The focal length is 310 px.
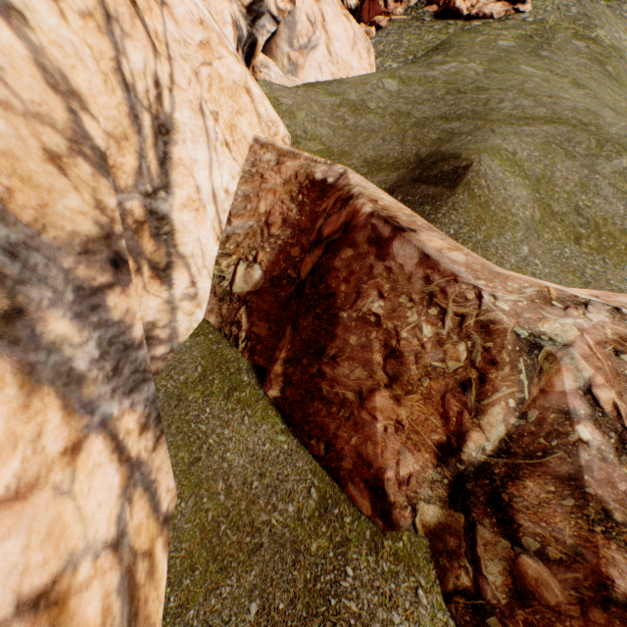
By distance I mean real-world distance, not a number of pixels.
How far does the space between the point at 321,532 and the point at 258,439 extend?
59.4 inches

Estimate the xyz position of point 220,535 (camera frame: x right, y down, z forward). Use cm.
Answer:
(-116, 278, 392)

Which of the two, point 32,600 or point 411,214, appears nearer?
point 32,600

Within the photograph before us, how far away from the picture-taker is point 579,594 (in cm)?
261

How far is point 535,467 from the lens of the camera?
3.22m

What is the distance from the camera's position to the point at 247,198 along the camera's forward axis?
7980mm

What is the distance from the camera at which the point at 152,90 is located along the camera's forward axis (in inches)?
221

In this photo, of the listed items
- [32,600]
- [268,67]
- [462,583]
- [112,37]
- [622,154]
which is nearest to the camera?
[32,600]

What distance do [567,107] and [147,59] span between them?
1184 centimetres

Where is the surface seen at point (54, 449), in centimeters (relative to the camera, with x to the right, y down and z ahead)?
(-226, 118, 273)

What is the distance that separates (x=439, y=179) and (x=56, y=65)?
23.0ft

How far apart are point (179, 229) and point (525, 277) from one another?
20.7 ft

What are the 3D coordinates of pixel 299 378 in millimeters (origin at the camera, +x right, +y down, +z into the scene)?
(-219, 1003, 4824)

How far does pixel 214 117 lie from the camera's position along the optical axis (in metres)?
7.39

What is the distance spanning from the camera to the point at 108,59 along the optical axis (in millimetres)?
4598

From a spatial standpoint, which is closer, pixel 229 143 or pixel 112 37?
pixel 112 37

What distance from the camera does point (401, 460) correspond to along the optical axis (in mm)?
3732

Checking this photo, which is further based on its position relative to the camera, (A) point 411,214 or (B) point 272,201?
(B) point 272,201

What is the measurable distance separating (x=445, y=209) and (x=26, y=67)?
6661 mm

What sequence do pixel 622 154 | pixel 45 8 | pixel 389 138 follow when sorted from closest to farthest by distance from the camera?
1. pixel 45 8
2. pixel 622 154
3. pixel 389 138

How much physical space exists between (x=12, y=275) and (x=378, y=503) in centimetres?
429

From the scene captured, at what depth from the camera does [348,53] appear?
19344 millimetres

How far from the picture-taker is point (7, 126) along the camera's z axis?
2.81 meters
